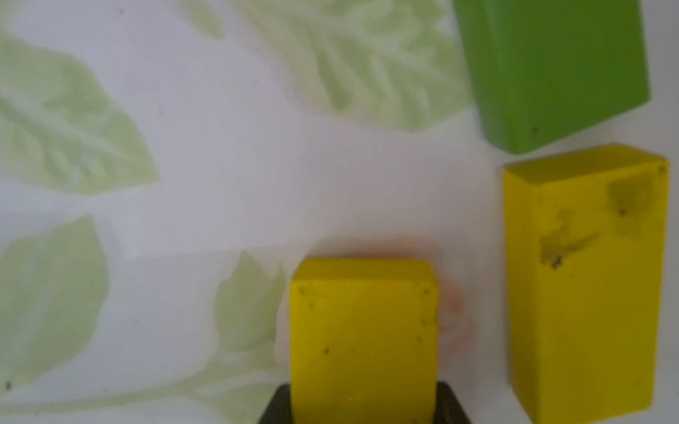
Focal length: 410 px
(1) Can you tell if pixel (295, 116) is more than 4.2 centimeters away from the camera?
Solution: yes
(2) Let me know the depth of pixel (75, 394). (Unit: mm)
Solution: 110 millimeters
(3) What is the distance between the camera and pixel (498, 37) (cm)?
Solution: 7.1 centimeters
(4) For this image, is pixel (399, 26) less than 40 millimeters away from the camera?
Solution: no
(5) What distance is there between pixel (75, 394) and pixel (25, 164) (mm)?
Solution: 56 millimeters
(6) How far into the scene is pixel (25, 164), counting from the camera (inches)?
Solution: 3.5 inches
